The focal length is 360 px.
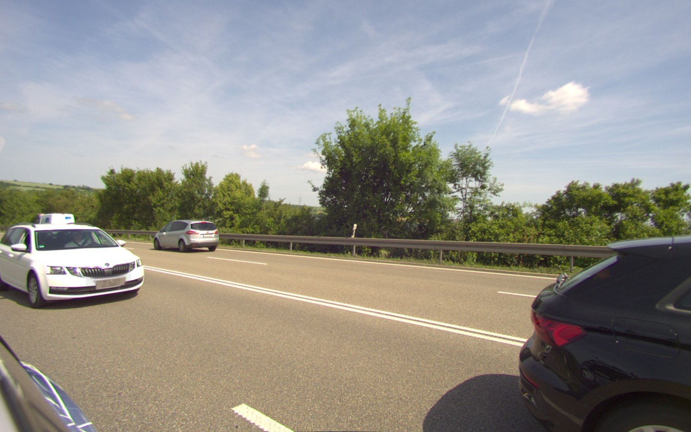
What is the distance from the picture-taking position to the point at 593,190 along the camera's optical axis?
1283cm

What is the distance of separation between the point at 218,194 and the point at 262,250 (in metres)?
11.5

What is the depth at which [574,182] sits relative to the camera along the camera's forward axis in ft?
44.7

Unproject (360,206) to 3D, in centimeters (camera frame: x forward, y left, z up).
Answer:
(1792, -103, 39)

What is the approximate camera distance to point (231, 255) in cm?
1737

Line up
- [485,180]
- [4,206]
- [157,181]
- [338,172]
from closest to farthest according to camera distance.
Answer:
[485,180] → [338,172] → [157,181] → [4,206]

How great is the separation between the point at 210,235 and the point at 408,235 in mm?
9284

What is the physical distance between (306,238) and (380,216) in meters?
3.97

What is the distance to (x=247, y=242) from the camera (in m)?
24.3

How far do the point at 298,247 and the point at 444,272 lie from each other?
10892 mm

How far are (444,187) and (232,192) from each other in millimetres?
18578

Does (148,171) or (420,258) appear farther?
(148,171)

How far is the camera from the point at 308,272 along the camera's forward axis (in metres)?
10.9

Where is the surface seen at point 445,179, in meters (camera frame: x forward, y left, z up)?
(17.29, -5.09, 1.63)

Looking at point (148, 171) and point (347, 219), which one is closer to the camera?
point (347, 219)

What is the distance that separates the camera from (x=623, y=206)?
12862 millimetres

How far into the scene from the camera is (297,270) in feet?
37.5

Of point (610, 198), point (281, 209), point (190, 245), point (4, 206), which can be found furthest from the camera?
point (4, 206)

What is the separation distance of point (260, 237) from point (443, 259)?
962 cm

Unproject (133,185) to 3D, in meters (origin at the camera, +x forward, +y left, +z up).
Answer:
(35.83, 20.59, 2.78)

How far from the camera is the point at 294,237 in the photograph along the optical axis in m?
21.2

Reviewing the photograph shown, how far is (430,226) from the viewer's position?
16528 millimetres

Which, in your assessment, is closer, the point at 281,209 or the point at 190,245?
the point at 190,245
